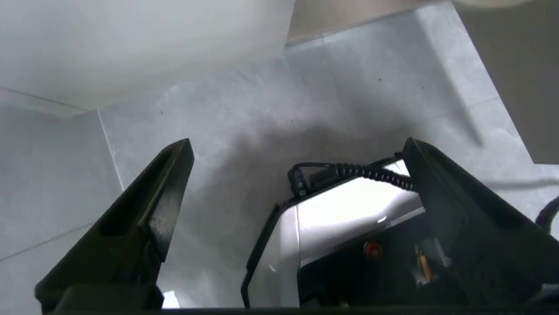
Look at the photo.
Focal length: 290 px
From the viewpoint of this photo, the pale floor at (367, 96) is 68.5 centimetres away.
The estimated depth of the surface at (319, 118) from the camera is 67.7 centimetres.
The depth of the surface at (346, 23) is 55.1 centimetres.
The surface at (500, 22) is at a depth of 50.8 centimetres.
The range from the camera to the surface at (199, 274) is 67.8 centimetres.
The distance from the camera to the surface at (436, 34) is 69.6 centimetres.
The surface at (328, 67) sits 67.6 centimetres from the camera.
